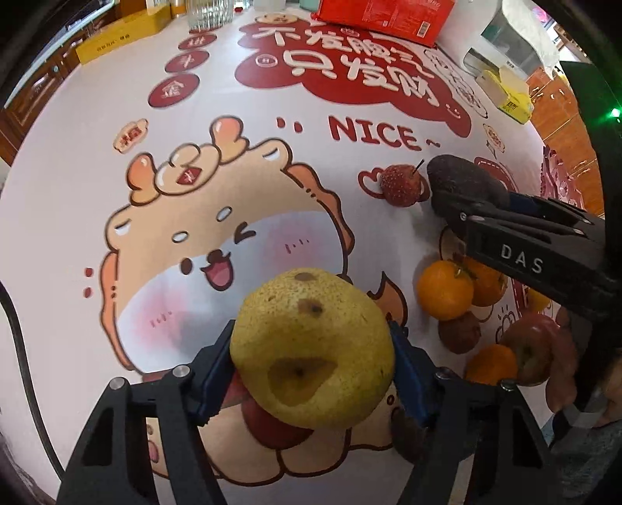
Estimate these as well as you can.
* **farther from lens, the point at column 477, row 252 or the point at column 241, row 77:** The point at column 241, row 77.
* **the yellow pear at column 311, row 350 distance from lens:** 7.6 cm.
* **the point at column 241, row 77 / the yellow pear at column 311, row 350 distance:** 24.8 cm.
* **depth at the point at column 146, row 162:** 14.0 cm.
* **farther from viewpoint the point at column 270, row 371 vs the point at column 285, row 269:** The point at column 285, row 269.
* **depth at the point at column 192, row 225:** 13.7 cm.
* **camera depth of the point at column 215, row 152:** 15.3 cm.
